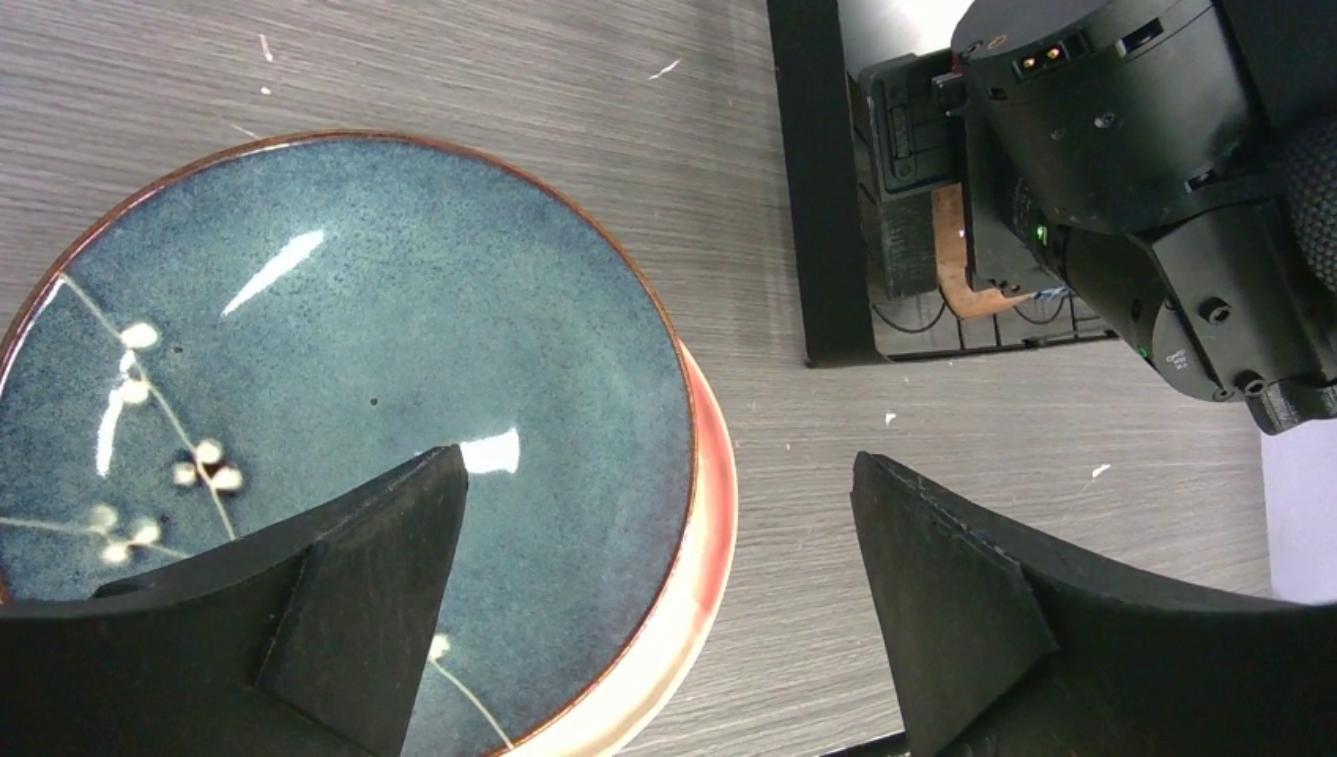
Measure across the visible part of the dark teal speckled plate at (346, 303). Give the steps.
Physical size ≈ 20.9 cm
Opposite edges: (36, 292), (676, 547)
Size in pixels = √((676 − 36)² + (547 − 292)²) = 689 px
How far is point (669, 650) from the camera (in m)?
0.27
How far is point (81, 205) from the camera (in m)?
0.24
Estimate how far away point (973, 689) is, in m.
0.09
